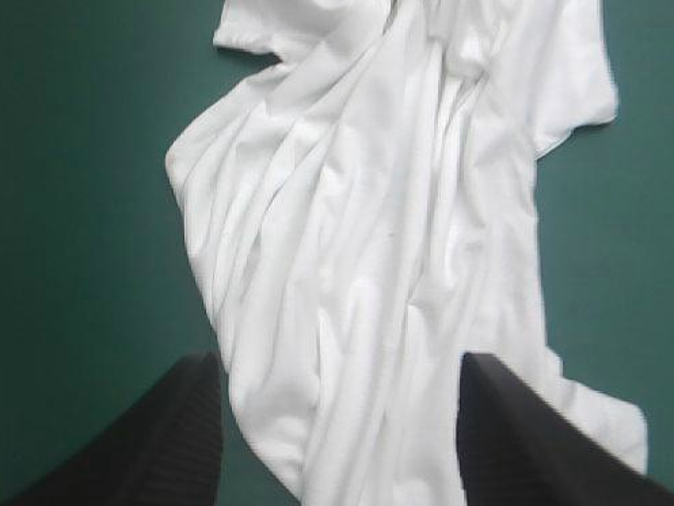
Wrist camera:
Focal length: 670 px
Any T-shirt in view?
yes

